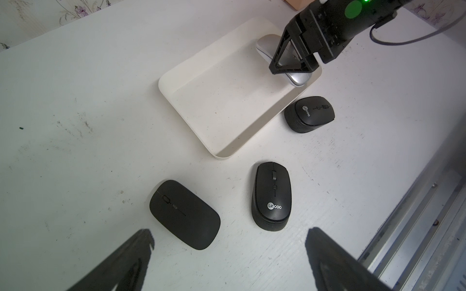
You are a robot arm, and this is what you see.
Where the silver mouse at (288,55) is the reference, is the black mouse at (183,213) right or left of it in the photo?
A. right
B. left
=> B
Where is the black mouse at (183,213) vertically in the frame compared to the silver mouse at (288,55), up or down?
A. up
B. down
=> B
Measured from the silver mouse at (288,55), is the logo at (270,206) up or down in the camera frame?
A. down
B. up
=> A
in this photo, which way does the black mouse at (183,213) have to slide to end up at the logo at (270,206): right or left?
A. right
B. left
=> A
